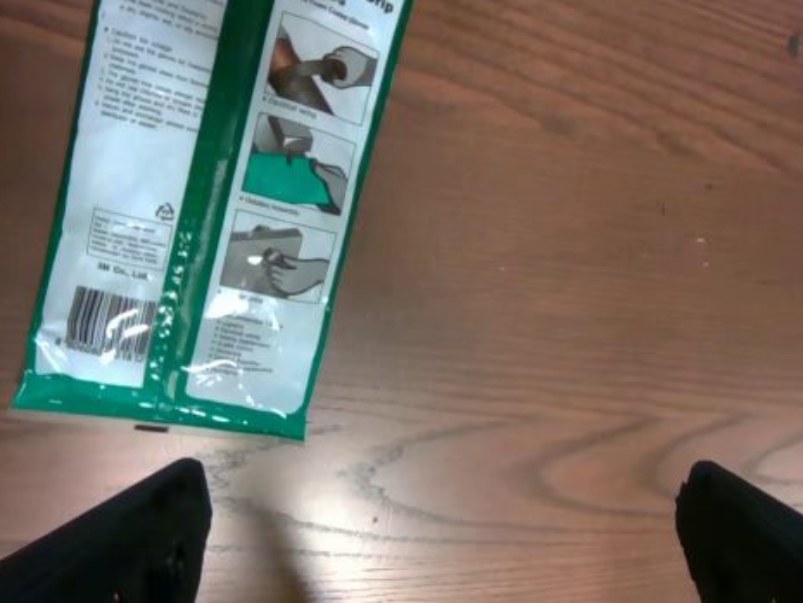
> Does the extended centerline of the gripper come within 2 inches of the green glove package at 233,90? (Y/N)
N
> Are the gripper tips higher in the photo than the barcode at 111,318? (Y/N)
N.
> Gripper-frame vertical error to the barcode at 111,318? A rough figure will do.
Go 6 centimetres down.
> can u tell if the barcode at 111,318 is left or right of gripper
The answer is left.
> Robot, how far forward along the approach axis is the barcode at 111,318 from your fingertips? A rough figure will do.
Still 16 centimetres.
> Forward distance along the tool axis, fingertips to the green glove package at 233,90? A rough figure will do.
It's 21 centimetres.
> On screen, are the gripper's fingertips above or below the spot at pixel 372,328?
The gripper's fingertips appear below the spot at pixel 372,328 in the camera image.
